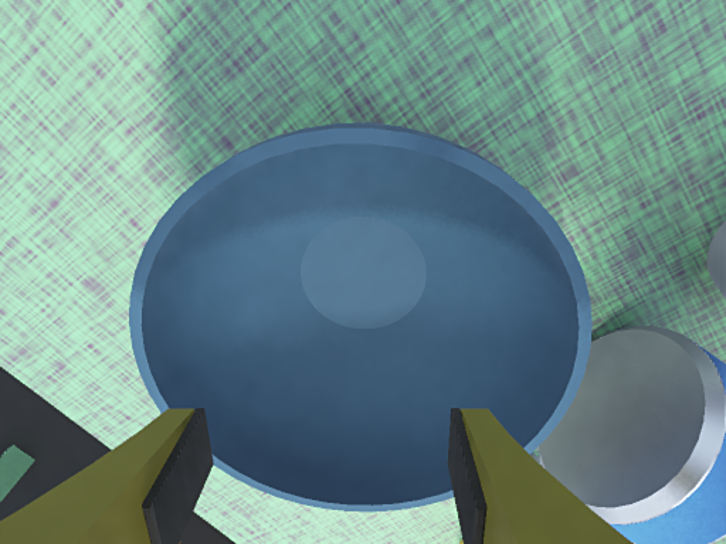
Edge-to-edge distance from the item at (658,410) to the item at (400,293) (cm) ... 3
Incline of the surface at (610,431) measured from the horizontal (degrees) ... 90
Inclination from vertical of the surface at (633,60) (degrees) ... 90
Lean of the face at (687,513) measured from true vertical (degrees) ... 89
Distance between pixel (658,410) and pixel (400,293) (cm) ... 11
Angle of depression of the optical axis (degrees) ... 64
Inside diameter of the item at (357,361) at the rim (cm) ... 14
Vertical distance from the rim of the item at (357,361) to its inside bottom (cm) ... 6
